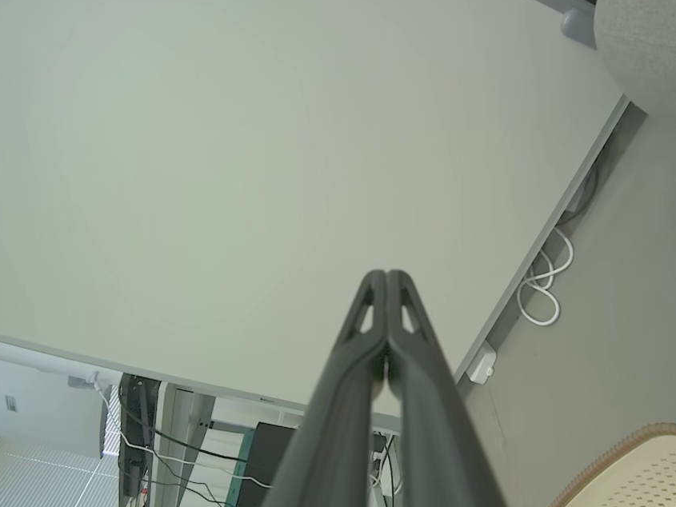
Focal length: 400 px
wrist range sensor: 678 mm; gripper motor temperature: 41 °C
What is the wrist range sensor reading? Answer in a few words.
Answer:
678 mm
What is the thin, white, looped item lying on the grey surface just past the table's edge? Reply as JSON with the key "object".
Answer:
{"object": "cable"}
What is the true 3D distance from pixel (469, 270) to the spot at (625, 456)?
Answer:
Approximately 0.468 meters
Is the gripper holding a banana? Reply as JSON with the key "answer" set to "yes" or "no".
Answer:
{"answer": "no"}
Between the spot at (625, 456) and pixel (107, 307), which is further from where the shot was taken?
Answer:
Pixel (107, 307)
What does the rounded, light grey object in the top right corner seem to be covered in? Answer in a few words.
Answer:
woven fabric
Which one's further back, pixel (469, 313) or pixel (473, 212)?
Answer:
Pixel (469, 313)
